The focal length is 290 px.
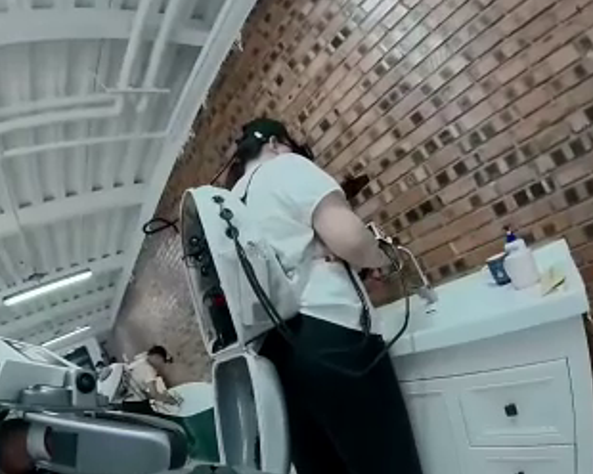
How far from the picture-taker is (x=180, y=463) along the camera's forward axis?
0.103 metres

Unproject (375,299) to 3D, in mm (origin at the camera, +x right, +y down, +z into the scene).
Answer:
(398, 290, 1429)

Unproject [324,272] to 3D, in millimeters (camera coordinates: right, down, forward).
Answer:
(75, 91, 781)

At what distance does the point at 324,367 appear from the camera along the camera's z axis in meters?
0.674

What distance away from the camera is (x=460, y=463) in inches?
26.34

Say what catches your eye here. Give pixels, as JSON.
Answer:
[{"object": "drawers", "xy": [521, 408]}]

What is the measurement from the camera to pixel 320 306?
73.8 cm

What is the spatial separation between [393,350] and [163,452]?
857mm

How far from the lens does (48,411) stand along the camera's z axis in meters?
0.101

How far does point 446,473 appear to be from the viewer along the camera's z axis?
687mm

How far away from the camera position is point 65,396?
0.127 metres

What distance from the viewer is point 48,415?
0.311 feet

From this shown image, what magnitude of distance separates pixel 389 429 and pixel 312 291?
1.427ft
